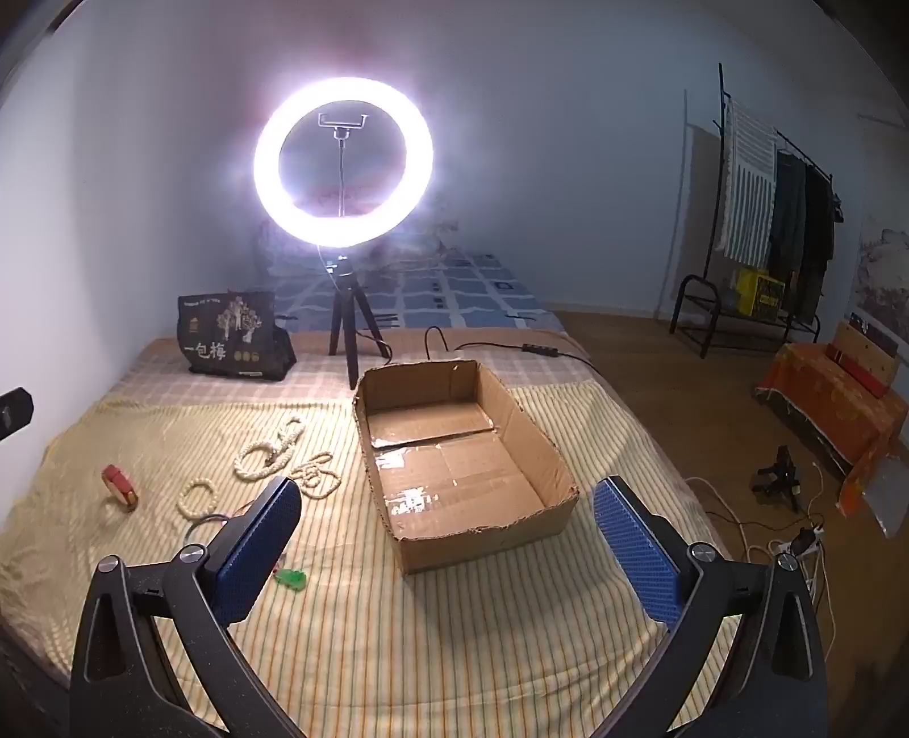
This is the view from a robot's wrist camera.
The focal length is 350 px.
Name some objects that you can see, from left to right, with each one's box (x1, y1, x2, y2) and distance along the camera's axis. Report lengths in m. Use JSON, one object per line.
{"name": "black snack bag", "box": [178, 291, 296, 381], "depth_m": 0.510}
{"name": "ring light", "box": [254, 78, 433, 248], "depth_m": 0.471}
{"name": "green pendant", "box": [273, 569, 307, 592], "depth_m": 0.250}
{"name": "black mini tripod", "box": [329, 257, 391, 389], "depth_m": 0.518}
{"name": "cardboard box", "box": [354, 360, 579, 573], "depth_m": 0.378}

